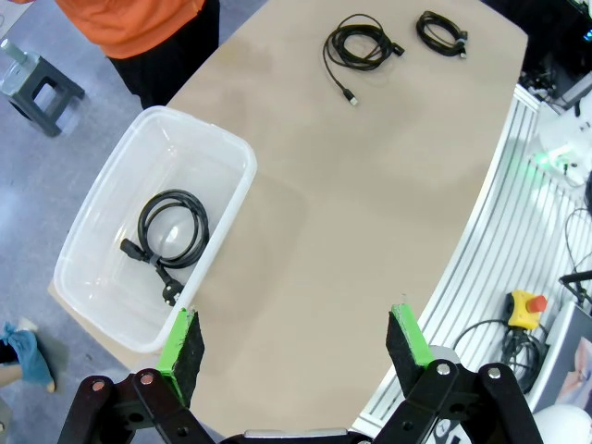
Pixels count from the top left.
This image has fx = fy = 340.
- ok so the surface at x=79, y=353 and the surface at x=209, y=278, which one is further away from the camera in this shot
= surface at x=79, y=353
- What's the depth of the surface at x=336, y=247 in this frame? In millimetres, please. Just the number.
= 547
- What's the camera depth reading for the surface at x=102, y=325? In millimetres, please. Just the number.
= 401
